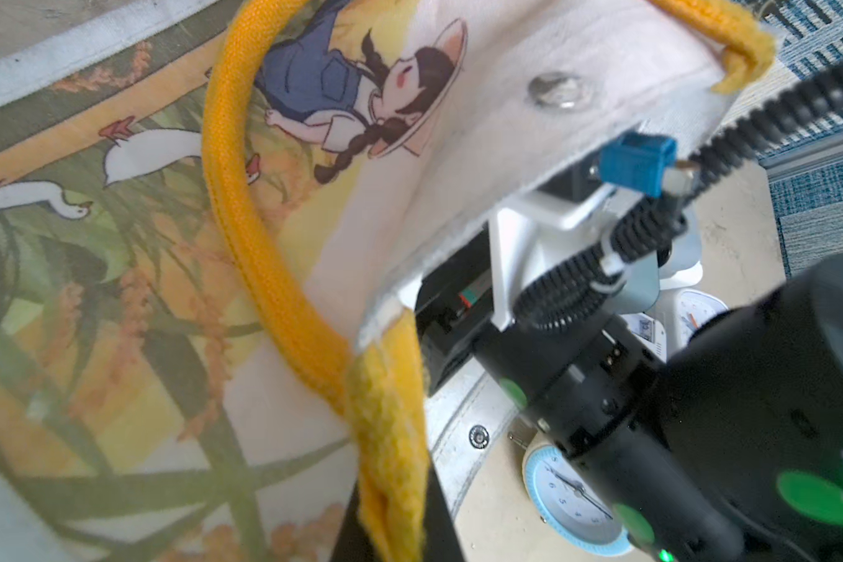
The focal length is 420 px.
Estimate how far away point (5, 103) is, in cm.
23.6
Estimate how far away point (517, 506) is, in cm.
32.1
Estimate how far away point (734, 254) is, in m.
0.576
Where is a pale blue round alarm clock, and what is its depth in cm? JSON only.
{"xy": [573, 510], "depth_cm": 32.3}
